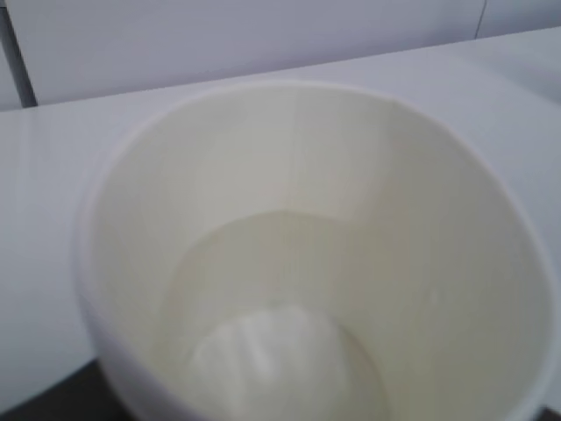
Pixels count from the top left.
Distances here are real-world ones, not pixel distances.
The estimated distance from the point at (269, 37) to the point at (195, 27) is 0.056 m.
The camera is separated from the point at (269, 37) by 0.318 m.
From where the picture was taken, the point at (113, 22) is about 0.264 m away.
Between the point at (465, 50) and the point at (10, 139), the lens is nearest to the point at (10, 139).
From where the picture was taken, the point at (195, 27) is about 0.289 m away.
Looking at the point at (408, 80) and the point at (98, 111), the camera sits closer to the point at (98, 111).
